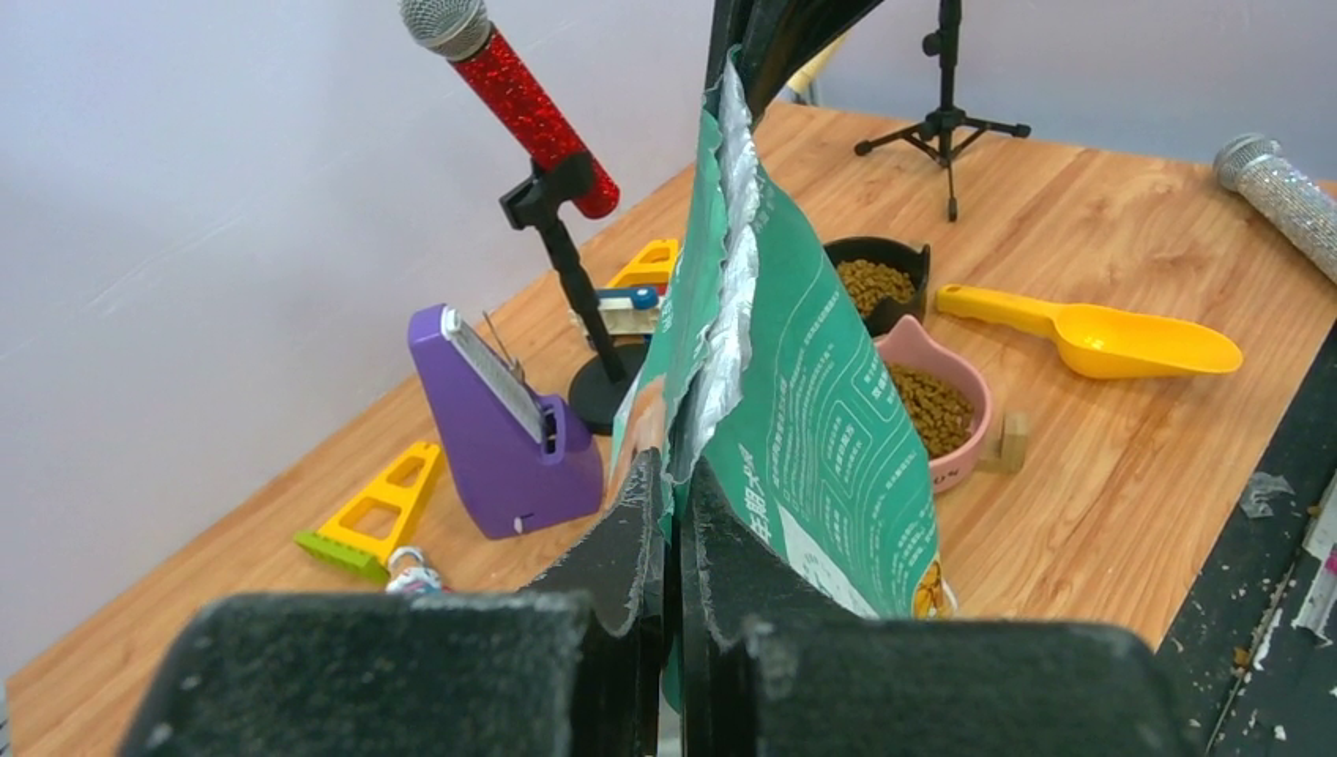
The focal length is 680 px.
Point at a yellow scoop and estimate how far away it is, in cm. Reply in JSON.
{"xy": [1117, 343], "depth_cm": 49.7}
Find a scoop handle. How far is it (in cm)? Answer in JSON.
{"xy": [1005, 308], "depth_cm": 56.5}
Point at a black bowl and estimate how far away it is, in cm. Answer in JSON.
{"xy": [856, 248], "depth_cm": 64.9}
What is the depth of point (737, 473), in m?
0.187
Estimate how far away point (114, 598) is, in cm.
64.8
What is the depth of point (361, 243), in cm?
68.9
